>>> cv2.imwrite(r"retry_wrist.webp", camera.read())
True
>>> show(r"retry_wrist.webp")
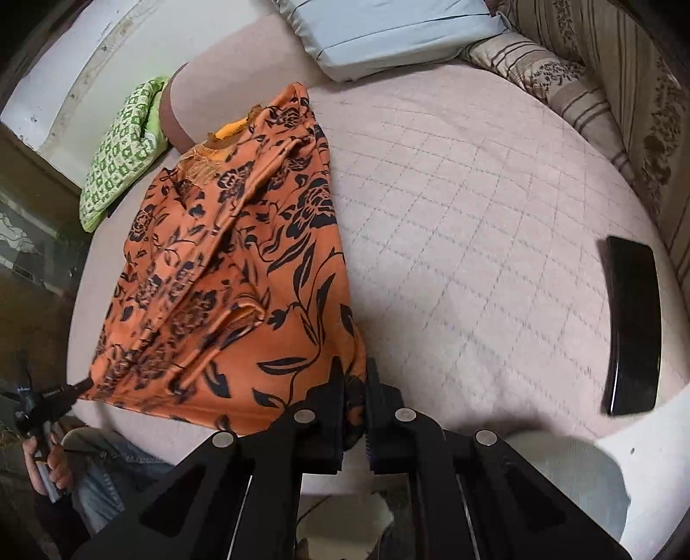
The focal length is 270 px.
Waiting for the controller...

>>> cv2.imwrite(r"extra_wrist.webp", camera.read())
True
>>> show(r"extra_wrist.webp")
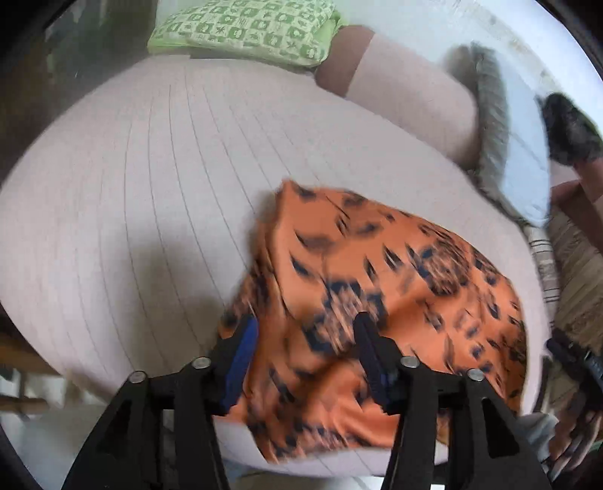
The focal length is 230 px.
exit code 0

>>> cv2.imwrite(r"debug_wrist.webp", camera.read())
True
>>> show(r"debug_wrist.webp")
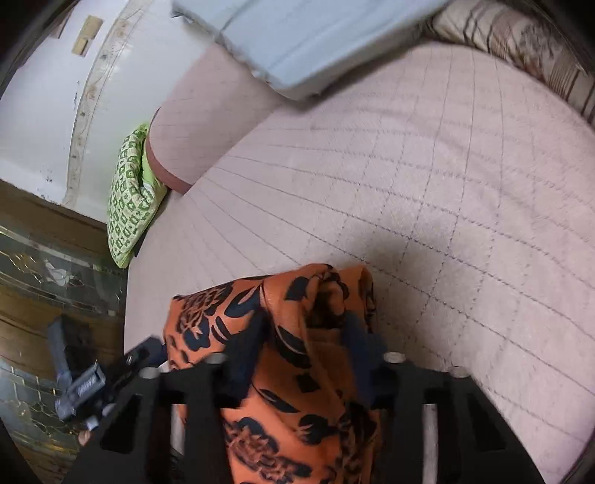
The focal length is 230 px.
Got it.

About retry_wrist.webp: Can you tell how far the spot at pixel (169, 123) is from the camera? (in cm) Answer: 49.8
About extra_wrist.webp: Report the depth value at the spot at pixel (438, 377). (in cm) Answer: 6.4
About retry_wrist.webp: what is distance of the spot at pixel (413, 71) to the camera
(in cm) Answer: 35.2
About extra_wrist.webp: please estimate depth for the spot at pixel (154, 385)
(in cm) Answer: 6.0
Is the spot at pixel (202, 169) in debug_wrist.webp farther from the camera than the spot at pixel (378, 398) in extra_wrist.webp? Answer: yes
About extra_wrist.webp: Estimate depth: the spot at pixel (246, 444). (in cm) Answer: 11.1
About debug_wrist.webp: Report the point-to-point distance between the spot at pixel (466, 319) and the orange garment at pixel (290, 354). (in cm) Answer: 12.0
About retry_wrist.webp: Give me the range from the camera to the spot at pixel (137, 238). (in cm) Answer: 34.3
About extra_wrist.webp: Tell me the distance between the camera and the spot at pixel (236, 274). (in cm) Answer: 19.9
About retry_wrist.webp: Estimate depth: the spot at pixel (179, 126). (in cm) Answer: 50.9
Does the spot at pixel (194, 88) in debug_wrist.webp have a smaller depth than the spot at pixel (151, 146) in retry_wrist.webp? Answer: yes
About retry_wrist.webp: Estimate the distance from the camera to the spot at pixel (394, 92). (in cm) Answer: 32.9
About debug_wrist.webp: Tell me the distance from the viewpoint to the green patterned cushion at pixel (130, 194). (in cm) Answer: 54.4
